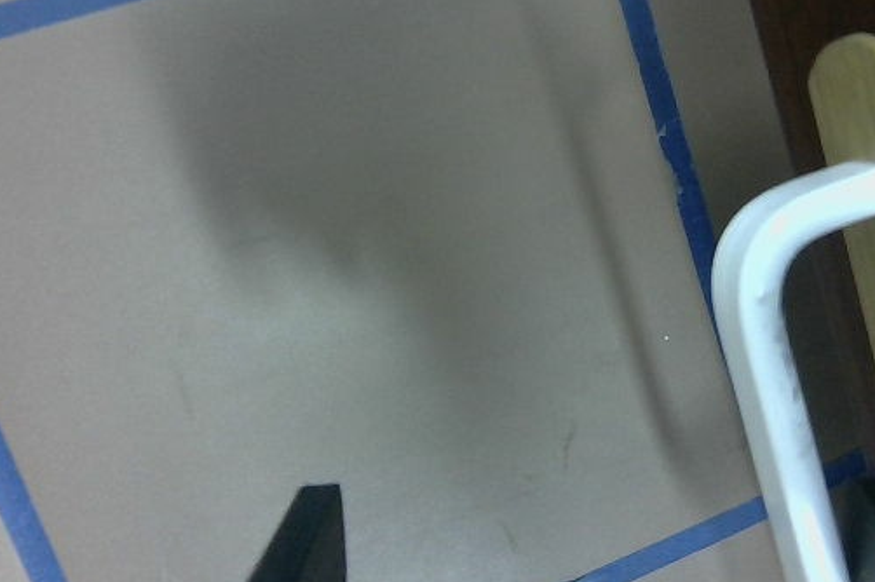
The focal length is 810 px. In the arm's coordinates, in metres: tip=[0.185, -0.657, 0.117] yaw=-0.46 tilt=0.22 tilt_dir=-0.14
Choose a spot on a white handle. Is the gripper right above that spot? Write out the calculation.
White handle: pixel (778, 361)
Spot straight below the gripper: (489, 361)
Offset right in the picture ~ 0.039 m
Offset up in the picture ~ 0.026 m
Picture right, in the arm's axes = (cos(yaw), sin(yaw)) = (cos(-0.46), sin(-0.46)) = (0.896, -0.444)
Picture up, in the arm's axes = (-sin(yaw), cos(yaw)) = (0.444, 0.896)
Move = offset right * picture right + offset up * picture up = 0.039 * (0.896, -0.444) + 0.026 * (0.444, 0.896) = (0.046, 0.006) m
New position = tip + move = (0.185, -0.657) + (0.046, 0.006) = (0.231, -0.651) m
Length of the move = sqrt(0.046**2 + 0.006**2) = 0.046 m
Lined up (within 0.02 m)? 0.046 >= 0.02, so no
